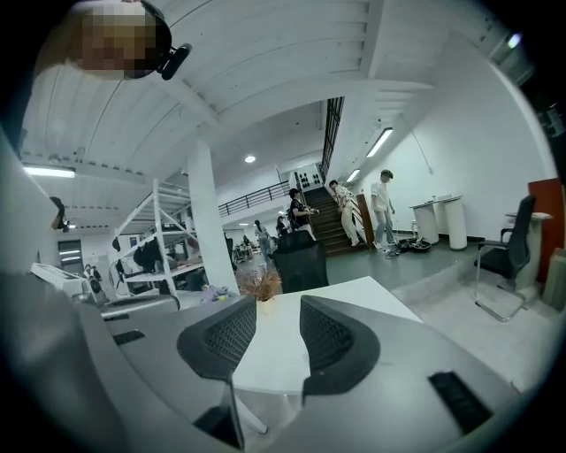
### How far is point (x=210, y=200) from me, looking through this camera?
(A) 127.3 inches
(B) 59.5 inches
B

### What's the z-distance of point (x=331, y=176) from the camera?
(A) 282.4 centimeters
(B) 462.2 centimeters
B

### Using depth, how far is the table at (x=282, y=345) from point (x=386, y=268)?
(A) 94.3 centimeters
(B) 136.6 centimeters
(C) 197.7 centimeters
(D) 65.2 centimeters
C

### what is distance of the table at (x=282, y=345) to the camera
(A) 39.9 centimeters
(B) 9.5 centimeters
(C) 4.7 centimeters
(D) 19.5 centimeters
A

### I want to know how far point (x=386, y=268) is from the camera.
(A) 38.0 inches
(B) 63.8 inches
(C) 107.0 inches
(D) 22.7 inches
B

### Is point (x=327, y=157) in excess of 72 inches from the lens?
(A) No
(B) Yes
B

